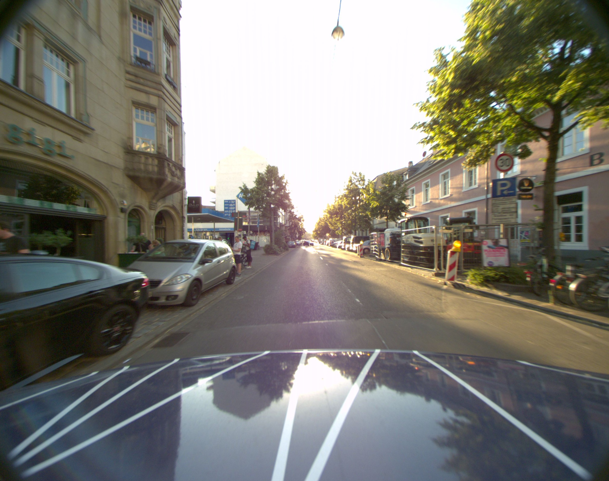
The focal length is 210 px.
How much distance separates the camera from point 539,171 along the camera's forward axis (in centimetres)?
1130

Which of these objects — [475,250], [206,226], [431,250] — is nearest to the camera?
[475,250]

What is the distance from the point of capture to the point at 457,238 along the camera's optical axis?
8515mm

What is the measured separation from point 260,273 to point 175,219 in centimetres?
589

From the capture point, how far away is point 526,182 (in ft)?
37.5

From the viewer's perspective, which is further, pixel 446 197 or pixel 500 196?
pixel 446 197

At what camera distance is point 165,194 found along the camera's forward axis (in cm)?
1011

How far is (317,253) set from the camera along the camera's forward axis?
23.6m

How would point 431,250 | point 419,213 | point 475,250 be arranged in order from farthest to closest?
1. point 419,213
2. point 431,250
3. point 475,250

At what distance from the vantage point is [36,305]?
2.71 metres

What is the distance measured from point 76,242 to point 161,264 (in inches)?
199

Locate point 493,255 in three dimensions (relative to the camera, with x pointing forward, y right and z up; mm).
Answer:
(6690, 5894, -390)

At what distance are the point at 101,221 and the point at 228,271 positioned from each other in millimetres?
5194

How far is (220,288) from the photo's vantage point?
25.0 ft

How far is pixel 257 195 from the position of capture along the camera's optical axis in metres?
20.7

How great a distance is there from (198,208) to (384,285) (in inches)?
433

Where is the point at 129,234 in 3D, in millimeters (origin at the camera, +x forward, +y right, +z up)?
(9520, -7834, 366)

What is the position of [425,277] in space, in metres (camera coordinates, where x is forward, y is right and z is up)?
(9.07, 5.08, -1.48)

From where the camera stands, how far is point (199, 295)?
5391 millimetres

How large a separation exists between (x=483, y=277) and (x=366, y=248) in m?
15.3

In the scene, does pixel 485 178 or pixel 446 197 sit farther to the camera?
pixel 446 197

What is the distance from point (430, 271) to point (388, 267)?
2.44 metres
